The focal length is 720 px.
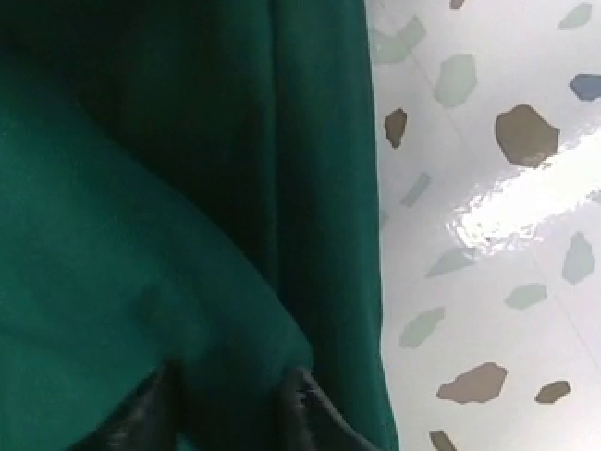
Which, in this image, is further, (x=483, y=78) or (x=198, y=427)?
(x=483, y=78)

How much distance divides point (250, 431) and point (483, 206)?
9.4 cm

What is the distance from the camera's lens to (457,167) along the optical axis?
200 millimetres

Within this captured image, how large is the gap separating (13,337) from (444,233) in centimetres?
11.7

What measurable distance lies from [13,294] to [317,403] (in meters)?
0.080

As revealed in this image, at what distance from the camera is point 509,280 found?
205mm

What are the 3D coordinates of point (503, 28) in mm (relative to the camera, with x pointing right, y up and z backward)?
(52, 50, -189)

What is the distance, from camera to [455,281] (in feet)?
0.681

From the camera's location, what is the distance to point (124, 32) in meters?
0.157

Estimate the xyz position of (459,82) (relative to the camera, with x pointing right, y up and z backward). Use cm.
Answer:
(4.2, 3.8, -19.4)

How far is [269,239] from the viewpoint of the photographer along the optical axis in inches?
6.26

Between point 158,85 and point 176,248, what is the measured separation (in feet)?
0.125

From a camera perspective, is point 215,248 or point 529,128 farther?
point 529,128

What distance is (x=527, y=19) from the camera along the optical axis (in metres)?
0.188

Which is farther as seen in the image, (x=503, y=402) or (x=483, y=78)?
(x=503, y=402)

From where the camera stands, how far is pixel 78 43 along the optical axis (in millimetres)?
156

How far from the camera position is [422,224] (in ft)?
0.672

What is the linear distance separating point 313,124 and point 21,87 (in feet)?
0.201

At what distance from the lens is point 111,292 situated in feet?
0.483

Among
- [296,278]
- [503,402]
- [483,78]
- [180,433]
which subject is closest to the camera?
[180,433]

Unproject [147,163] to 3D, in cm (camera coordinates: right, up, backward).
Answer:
(-3.4, 1.4, -16.0)

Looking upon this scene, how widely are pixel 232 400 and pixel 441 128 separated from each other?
0.314 feet

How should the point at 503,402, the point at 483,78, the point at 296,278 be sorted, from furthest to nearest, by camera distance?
the point at 503,402 > the point at 483,78 > the point at 296,278
